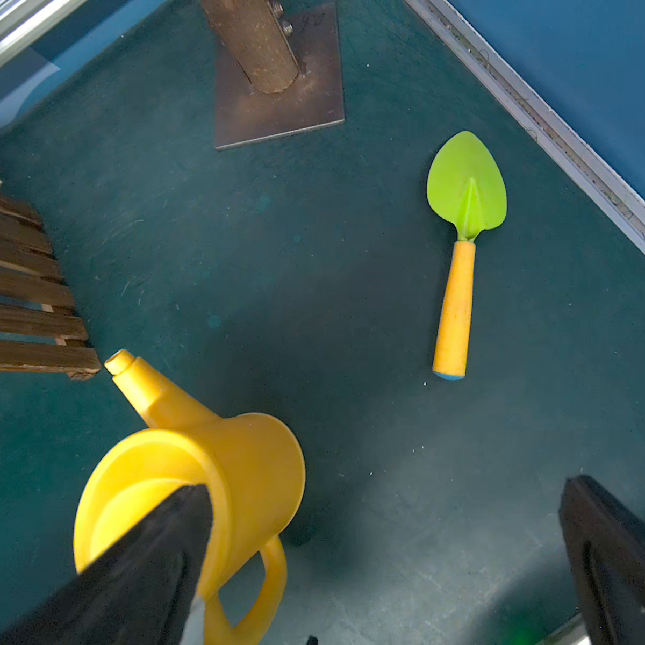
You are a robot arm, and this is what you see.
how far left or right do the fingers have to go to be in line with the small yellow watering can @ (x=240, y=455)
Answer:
It's 8.7 centimetres to the left.
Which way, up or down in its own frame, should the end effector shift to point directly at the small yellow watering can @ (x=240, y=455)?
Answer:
In the gripper frame, the vertical direction toward the small yellow watering can @ (x=240, y=455) is down.
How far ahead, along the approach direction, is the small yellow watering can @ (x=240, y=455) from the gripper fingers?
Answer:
The small yellow watering can @ (x=240, y=455) is 10.4 centimetres ahead.
